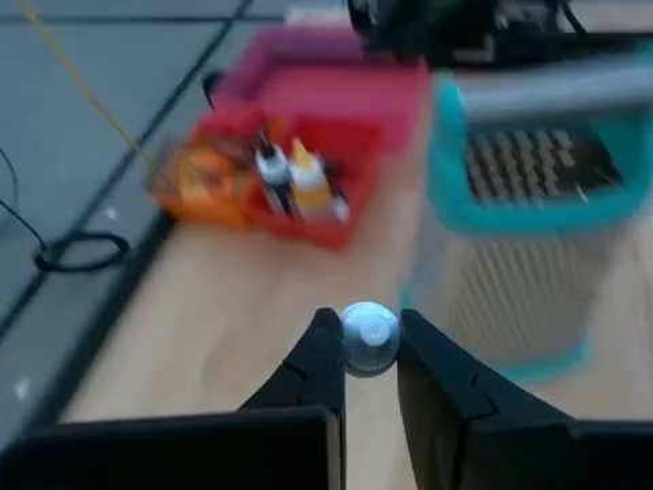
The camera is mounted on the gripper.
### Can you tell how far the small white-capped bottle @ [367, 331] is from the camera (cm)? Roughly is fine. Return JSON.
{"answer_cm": 9}

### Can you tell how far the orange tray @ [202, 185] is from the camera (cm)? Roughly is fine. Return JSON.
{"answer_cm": 49}

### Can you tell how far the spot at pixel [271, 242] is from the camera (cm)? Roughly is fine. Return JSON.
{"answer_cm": 48}

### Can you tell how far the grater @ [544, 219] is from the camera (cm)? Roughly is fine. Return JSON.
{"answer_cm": 22}

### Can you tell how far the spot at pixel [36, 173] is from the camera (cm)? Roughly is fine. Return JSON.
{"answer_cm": 204}

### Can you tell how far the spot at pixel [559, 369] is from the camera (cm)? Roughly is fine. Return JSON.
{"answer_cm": 35}

